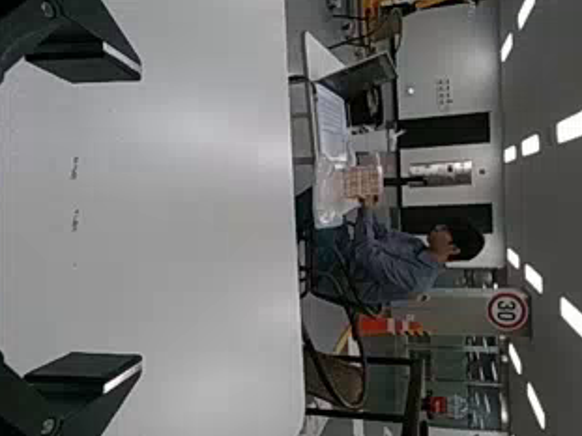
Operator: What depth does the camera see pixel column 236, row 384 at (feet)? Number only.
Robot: 1.7
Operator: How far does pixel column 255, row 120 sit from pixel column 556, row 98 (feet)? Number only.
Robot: 19.9
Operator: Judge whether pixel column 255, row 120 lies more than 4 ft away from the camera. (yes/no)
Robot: no
